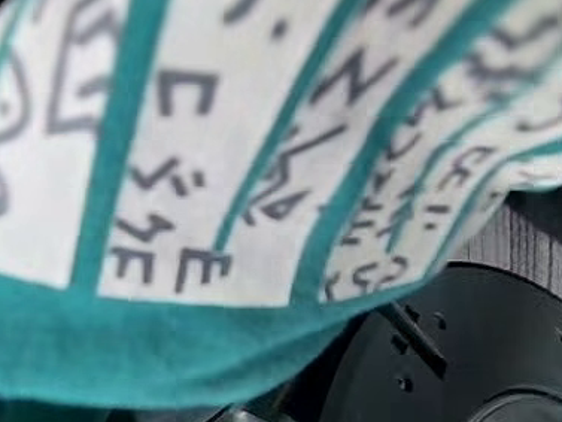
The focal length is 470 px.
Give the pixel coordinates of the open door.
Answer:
(492,403)

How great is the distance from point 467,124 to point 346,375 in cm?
19.5

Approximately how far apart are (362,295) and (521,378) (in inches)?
10.53

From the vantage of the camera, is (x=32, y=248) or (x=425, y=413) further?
(x=425, y=413)

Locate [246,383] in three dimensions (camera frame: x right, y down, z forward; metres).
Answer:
(-0.006, 0.029, 0.082)

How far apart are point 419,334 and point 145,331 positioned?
238mm

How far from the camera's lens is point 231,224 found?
0.064 m

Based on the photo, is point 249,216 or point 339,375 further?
point 339,375

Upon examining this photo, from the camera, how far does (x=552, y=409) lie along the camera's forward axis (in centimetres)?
30.3

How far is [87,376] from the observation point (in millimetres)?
69

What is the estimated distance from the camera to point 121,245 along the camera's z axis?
6.0cm

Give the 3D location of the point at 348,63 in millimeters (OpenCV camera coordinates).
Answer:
(8, -17, 56)

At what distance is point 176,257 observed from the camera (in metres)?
0.063

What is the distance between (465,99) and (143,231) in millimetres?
44

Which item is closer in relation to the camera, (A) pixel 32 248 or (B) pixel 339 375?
(A) pixel 32 248

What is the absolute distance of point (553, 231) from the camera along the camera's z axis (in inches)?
3.29

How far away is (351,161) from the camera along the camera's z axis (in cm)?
6.5

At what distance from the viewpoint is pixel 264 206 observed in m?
0.064
